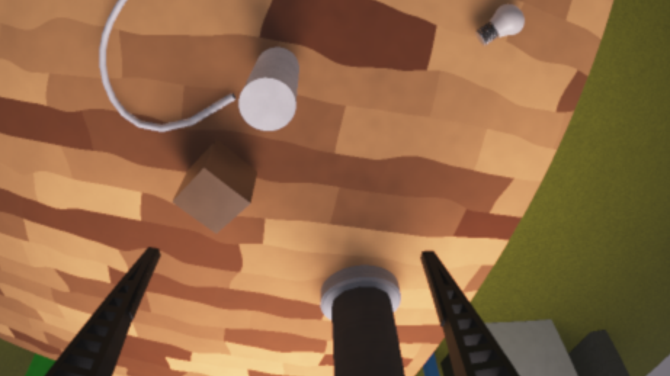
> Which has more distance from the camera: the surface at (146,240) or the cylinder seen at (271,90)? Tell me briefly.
It's the surface at (146,240).
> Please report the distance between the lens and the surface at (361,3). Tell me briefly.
It's roughly 24.7 centimetres from the lens.
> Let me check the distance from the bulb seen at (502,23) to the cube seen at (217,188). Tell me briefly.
Somewhere around 24.6 centimetres.
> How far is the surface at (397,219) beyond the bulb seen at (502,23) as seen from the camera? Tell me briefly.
It's 12.3 centimetres farther away.
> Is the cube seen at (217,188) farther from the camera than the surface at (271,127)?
Yes
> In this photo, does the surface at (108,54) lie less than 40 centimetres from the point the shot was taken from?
Yes
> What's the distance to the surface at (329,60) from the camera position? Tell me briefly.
I'd say 27.1 centimetres.
